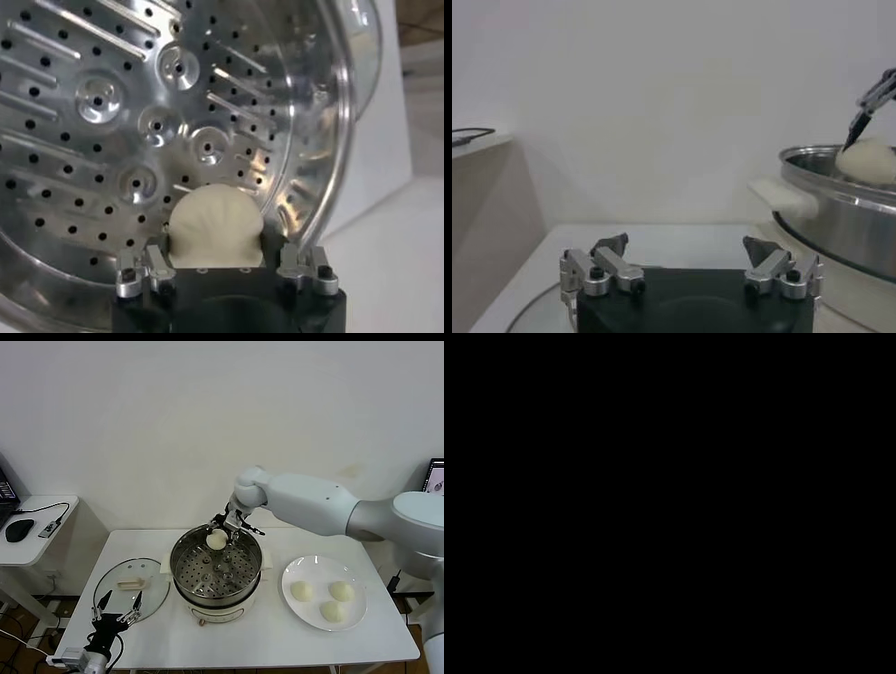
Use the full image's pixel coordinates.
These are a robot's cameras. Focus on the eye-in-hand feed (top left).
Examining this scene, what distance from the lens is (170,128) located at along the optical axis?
0.26 metres

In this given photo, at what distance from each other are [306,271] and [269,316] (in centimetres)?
4.1

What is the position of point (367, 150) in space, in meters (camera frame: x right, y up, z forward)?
(0.282, 0.030, 0.598)

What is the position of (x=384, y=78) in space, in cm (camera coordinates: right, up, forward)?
(30.5, 16.7, 58.4)

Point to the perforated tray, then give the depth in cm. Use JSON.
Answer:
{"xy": [102, 126], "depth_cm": 23.0}

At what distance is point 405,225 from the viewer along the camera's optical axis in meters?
0.57

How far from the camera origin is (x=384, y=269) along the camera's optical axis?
1.592ft

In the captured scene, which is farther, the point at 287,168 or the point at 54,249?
the point at 287,168

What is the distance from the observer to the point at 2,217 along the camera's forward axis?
0.20m

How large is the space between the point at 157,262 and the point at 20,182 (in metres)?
0.13

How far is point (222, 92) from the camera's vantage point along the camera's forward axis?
27.3 cm

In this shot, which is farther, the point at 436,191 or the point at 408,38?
the point at 408,38

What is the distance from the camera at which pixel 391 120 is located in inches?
24.21

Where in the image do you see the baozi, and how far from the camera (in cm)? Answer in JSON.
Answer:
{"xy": [213, 226], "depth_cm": 21.2}

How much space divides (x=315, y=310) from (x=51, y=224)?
7.81 inches

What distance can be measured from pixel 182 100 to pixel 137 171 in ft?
0.23

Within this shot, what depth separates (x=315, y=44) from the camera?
10.00 inches

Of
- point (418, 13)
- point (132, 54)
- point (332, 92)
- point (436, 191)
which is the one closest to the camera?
point (132, 54)

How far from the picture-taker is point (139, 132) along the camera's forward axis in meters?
0.24
